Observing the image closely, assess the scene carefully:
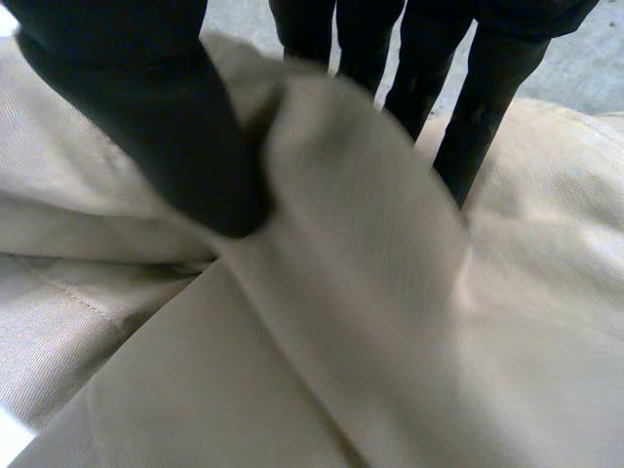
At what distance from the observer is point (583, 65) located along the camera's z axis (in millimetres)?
501

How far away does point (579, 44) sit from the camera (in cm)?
49.5

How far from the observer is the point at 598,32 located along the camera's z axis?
484 millimetres

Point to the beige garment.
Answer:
(342,342)

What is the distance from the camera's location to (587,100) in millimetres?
512
